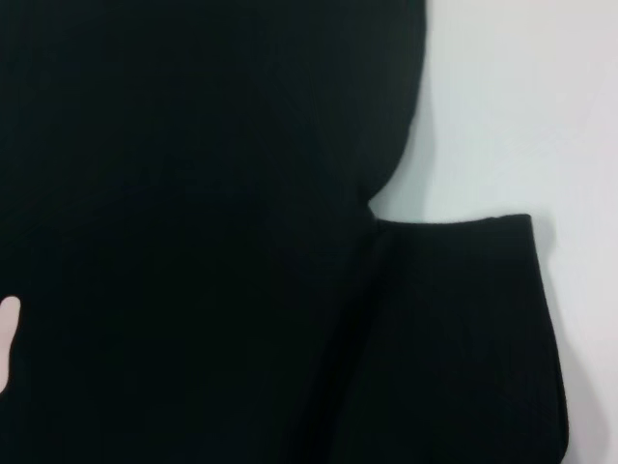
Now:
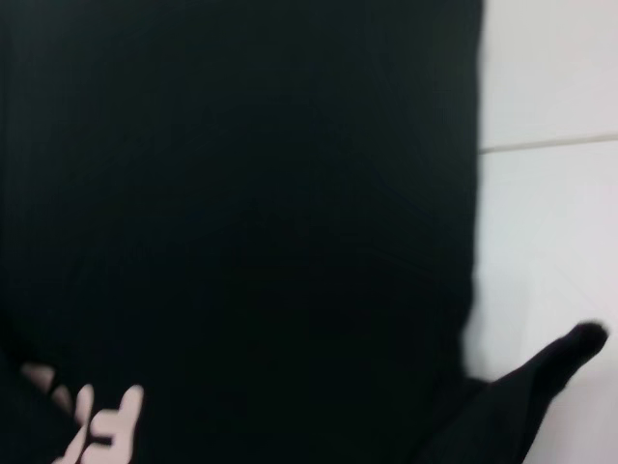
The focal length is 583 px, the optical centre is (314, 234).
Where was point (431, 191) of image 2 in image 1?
[366, 52]
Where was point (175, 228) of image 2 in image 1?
[58, 111]
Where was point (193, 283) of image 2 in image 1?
[82, 174]
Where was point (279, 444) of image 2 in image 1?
[189, 350]
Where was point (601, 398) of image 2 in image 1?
[564, 273]
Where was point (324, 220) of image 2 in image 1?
[240, 92]
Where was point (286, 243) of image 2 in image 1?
[194, 121]
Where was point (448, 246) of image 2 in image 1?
[387, 113]
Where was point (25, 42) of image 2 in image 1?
out of view
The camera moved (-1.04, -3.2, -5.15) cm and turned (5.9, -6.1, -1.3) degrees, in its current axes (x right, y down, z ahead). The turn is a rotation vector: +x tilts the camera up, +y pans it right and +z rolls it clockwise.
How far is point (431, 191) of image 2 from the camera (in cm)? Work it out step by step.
Same point in image 1: (366, 52)
Lens distortion: small
Corrected for the turn = (366, 52) rotated by (-5.9, 6.1, 1.3) degrees = (431, 116)
Disparity in y = 116 - 191 = -75 px
Pixels from centre = 116 - 234 = -118 px
Depth = (focal length × move down - pixels from centre × move ahead) / disparity = (583 × (-3.2) - (-118) × (-5.15)) / (-75) = (-1865.6 - 607.7) / (-75) = -2473.3 / (-75) = 33.0 cm
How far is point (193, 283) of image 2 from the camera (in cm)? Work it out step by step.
Same point in image 1: (82, 174)
Lens distortion: small
Corrected for the turn = (82, 174) rotated by (-5.9, 6.1, 1.3) degrees = (153, 231)
Disparity in y = 231 - 283 = -52 px
Pixels from centre = 231 - 234 = -3 px
Depth = (focal length × move down - pixels from centre × move ahead) / disparity = (583 × (-3.2) - (-3) × (-5.15)) / (-52) = (-1865.6 - 15.45) / (-52) = -1881.05 / (-52) = 36.2 cm
